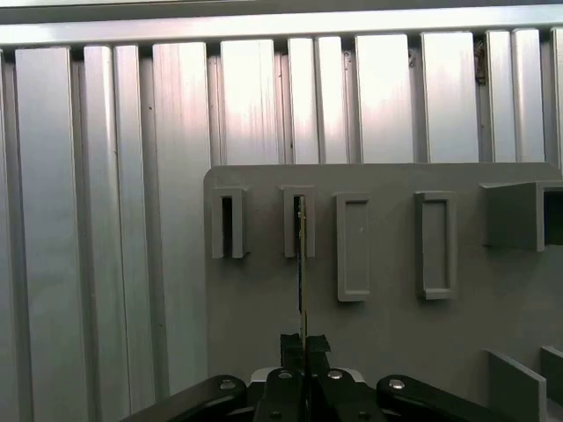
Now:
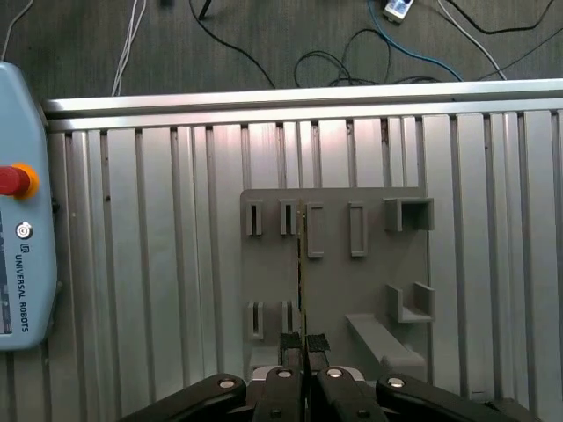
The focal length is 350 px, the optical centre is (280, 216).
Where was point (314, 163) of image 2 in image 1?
[347, 120]
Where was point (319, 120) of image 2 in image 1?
[357, 36]
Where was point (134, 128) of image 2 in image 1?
[1, 51]
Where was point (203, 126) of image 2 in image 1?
[134, 45]
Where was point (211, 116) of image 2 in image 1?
[150, 27]
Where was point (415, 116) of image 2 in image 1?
[540, 29]
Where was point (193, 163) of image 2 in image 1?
[114, 118]
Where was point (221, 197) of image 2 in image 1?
[167, 182]
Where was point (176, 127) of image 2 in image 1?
[82, 47]
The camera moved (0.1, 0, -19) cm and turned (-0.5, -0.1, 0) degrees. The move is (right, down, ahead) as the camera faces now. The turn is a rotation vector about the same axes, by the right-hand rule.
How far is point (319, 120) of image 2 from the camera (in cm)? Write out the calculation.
Same point in image 1: (357, 36)
Lens distortion: small
With the camera's turn undone = (357, 36) rotated by (0.5, 0.1, 0) degrees = (358, 32)
Disparity in y = 32 - 120 = -88 px
Pixels from centre = 32 - 216 = -184 px
Depth = (focal length * move down - pixels from centre * move ahead) / disparity = (350 * 0 - (-184) * (-19)) / (-88) = (0 - 3496) / (-88) = -3496 / (-88) = 39.7 cm
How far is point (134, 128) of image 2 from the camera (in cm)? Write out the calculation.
Same point in image 1: (1, 51)
Lens distortion: small
With the camera's turn undone = (1, 51) rotated by (0.5, 0.1, 0) degrees = (1, 47)
Disparity in x = 1 - 134 = -133 px
Pixels from centre = 1 - 280 = -279 px
Depth = (focal length * move right - pixels from centre * move ahead) / disparity = (350 * 0.1 - (-279) * (-19)) / (-133) = (35 - 5301) / (-133) = -5266 / (-133) = 39.6 cm
